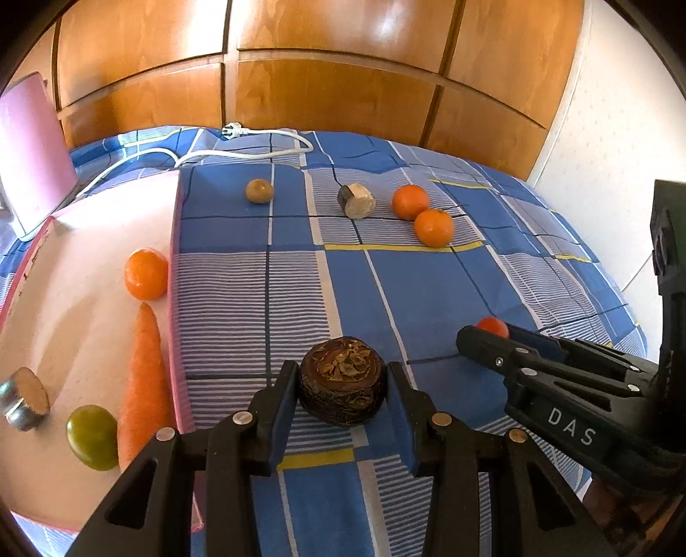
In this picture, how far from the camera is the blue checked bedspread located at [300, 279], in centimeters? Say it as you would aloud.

eighteen centimetres

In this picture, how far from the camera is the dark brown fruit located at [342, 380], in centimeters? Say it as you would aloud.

ten centimetres

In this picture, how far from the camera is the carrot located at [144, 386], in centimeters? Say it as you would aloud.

nine centimetres

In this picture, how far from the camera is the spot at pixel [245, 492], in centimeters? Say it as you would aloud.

five centimetres

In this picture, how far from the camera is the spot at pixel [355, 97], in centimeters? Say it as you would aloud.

thirty-seven centimetres

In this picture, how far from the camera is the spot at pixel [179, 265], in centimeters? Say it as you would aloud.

seventeen centimetres

